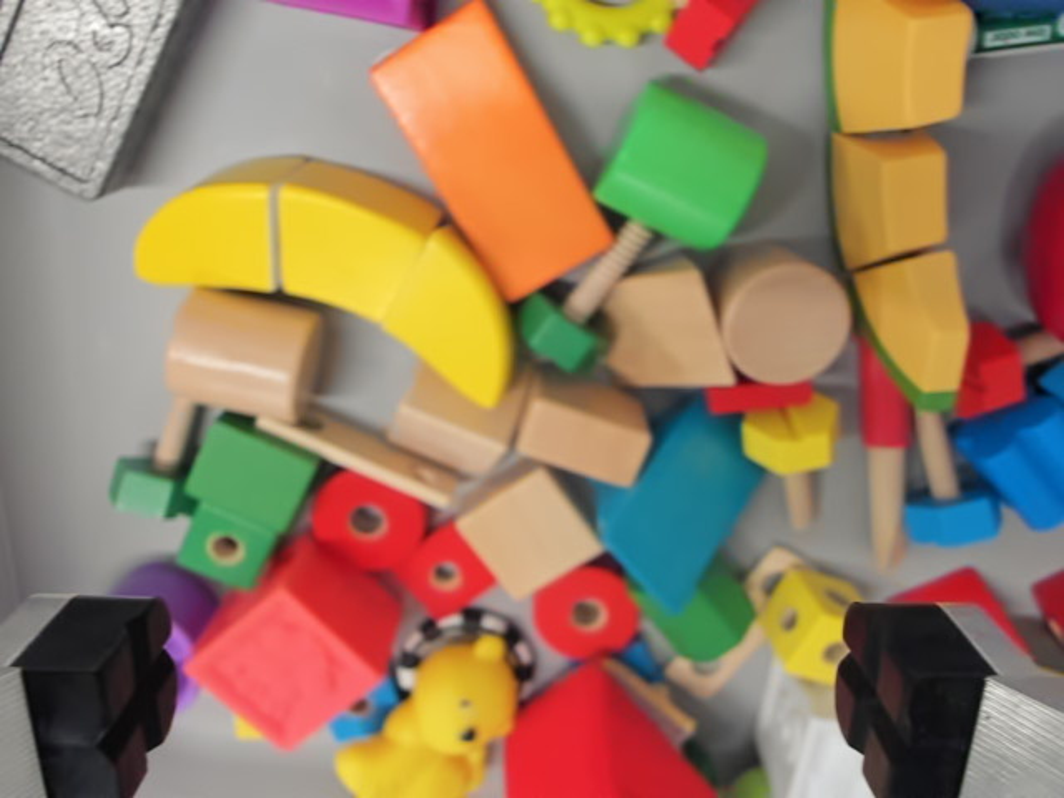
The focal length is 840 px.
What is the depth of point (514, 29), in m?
0.290
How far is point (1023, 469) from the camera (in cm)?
31.1
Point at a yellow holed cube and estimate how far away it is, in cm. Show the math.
Position in the image: (803, 614)
Edges: (791, 671), (820, 574)
Size in the image = √((820 - 791)² + (671 - 574)²) = 101 px
Actual size ≈ 4.2 cm
Distance from the camera = focal length × actual size / size in the image = 840 × 4.2 / 101 = 34.9 cm
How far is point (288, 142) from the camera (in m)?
0.305
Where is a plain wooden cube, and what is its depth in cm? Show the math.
Position in the image: (586, 428)
Edges: (526, 409), (649, 447)
Size in the image = √((649 - 526)² + (447 - 409)²) = 129 px
Actual size ≈ 4.6 cm
Distance from the camera = focal length × actual size / size in the image = 840 × 4.6 / 129 = 30.0 cm
